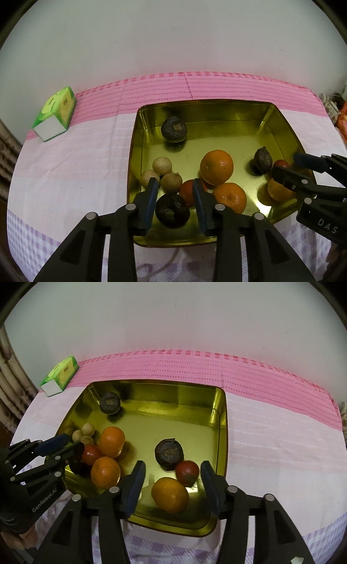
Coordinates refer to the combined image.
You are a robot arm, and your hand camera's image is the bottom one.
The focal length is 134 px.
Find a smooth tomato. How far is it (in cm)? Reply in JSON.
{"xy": [187, 473], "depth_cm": 13.5}
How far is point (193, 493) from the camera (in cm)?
14.5
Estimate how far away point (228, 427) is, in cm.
18.9
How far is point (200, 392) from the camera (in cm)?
18.1
